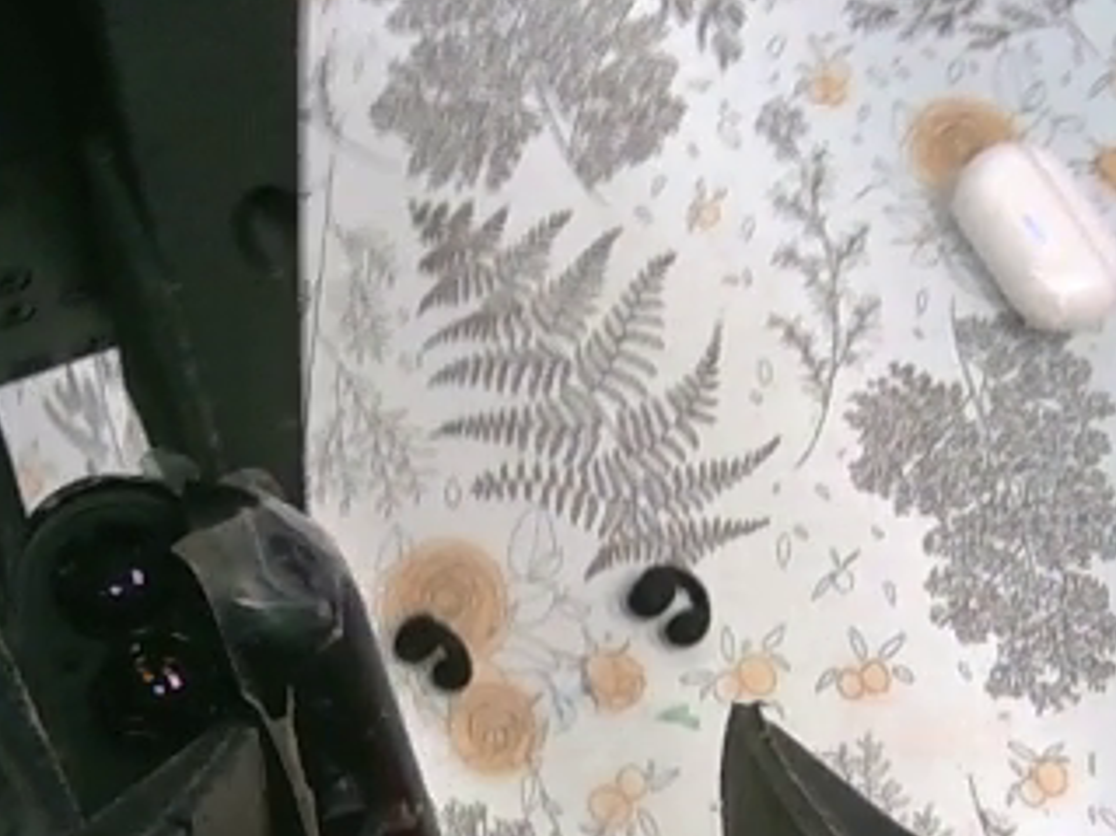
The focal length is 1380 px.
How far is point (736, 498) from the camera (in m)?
0.437
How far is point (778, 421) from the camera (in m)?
0.443
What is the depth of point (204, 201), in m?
0.146
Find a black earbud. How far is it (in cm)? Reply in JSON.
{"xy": [666, 585], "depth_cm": 42.0}
